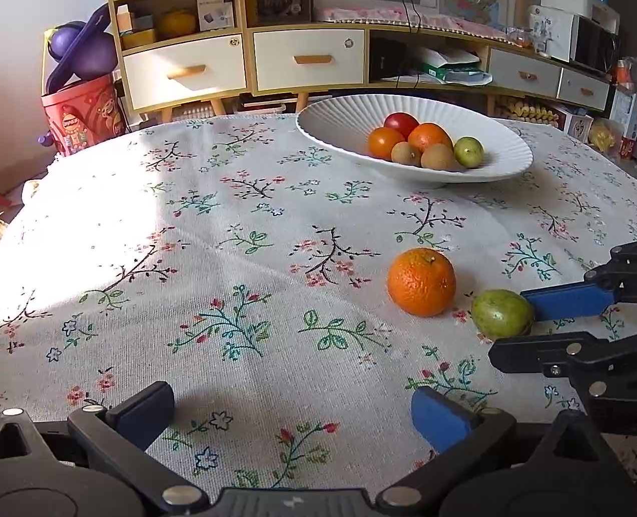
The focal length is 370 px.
**Give me the depth of the spot at pixel (258, 363).
a. 0.282 metres b. 0.498 metres c. 0.090 metres d. 0.159 metres**
d. 0.159 metres

**For this image, determine the depth of the spot at pixel (582, 200).
a. 0.313 metres b. 0.536 metres**
a. 0.313 metres

**Could you tell me how far apart the spot at pixel (509, 33) and the spot at pixel (582, 200) really are?
a. 0.810 metres b. 1.496 metres**
b. 1.496 metres

**Please report the distance between the lens and the spot at pixel (509, 33).
a. 8.481 metres b. 2.418 metres c. 1.291 metres d. 4.529 metres**
c. 1.291 metres

**distance from camera to the spot at pixel (563, 69)?
a. 1.274 metres b. 0.632 metres**
a. 1.274 metres

**In this picture, how far from the camera is the spot at pixel (2, 153)?
a. 2.232 metres b. 1.050 metres**
b. 1.050 metres

**In three-dimensional space, how far apart are the spot at pixel (258, 363) and the spot at pixel (2, 153)?
a. 0.435 metres b. 1.591 metres c. 0.832 metres d. 0.227 metres**
b. 1.591 metres

**Camera distance of the spot at pixel (30, 117)?
a. 1.854 metres b. 1.034 metres**
b. 1.034 metres

